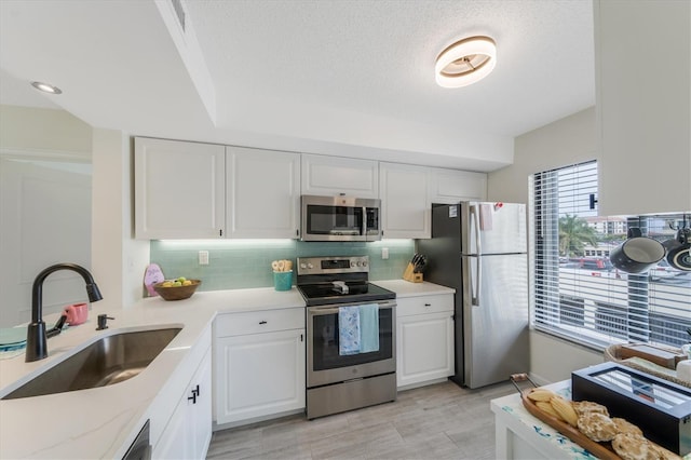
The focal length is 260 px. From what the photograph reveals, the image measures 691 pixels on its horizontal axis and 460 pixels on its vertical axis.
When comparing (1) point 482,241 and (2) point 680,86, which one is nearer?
(2) point 680,86

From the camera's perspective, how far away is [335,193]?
244 cm

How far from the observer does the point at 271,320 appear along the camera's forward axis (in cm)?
194

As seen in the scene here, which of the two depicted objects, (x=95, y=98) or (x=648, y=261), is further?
(x=95, y=98)

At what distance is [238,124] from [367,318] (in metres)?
1.76

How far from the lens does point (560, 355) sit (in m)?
2.31

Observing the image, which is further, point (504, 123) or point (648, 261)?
point (504, 123)

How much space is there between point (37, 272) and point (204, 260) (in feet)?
4.68

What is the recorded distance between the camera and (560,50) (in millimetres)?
1458

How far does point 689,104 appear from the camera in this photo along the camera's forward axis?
547 mm

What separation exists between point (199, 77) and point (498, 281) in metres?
2.77

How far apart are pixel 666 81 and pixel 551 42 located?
3.73ft

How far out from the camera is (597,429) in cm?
73

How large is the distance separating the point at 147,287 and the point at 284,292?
3.54ft

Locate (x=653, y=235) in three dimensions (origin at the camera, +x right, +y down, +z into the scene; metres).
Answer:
(1.87, 0.04, 1.57)

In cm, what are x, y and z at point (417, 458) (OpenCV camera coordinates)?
(46, 147, 167)

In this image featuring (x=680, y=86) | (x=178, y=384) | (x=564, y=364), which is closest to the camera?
(x=680, y=86)

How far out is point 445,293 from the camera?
244cm

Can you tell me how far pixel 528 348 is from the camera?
257cm

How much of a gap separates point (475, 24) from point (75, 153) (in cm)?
276

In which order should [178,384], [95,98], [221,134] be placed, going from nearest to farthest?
[178,384], [95,98], [221,134]

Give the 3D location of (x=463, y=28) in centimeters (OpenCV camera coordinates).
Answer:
(59, -100, 129)

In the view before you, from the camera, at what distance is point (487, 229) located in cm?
237
